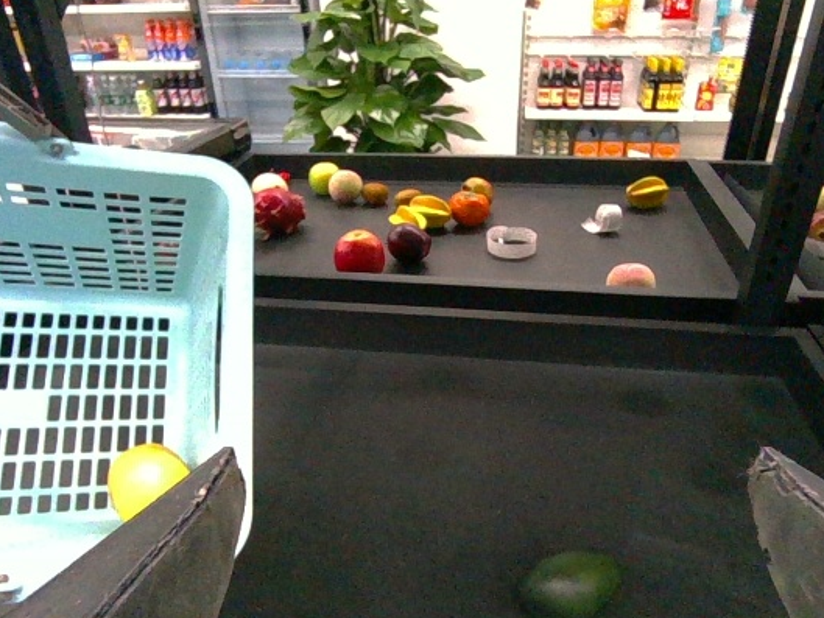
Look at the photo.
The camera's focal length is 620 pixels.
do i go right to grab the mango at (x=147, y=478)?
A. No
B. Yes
A
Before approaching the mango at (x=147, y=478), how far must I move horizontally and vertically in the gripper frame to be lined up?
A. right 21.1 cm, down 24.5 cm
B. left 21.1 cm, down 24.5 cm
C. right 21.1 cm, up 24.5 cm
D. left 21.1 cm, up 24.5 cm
B
